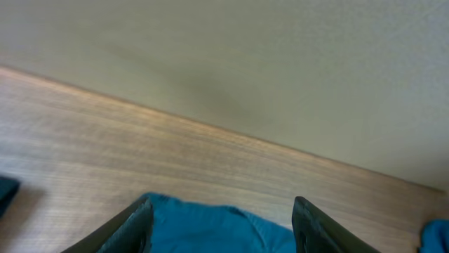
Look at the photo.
How far from the tips of my gripper is the royal blue garment seen at (195, 228)?
192 millimetres.
